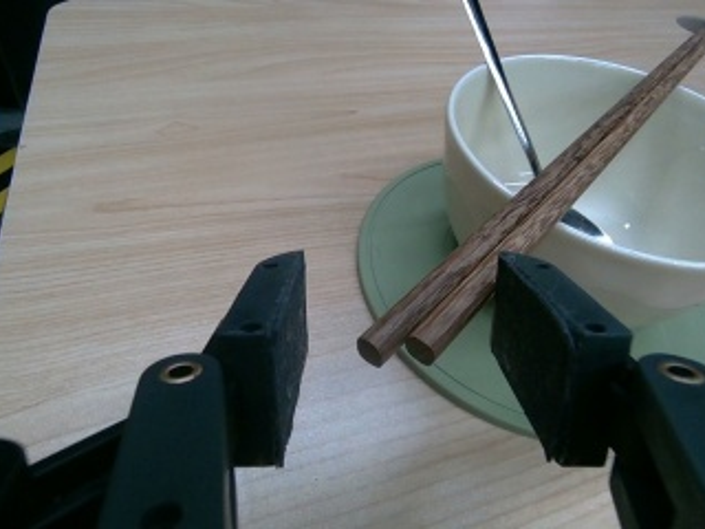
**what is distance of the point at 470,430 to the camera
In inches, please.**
around 6.4in

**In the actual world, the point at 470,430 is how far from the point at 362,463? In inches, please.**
around 1.5in

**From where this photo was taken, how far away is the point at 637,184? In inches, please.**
around 8.4in

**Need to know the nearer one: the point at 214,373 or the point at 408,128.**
the point at 214,373

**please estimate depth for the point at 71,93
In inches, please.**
around 10.7in

